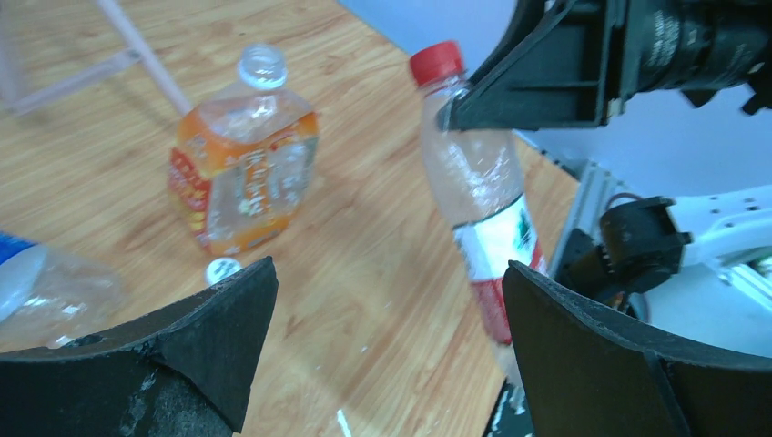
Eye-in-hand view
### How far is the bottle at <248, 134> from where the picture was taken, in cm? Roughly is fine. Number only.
28

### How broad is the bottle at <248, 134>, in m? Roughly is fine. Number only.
0.13

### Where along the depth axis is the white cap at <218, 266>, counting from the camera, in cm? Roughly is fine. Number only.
35

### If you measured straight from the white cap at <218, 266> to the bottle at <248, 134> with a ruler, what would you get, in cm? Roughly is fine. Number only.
14

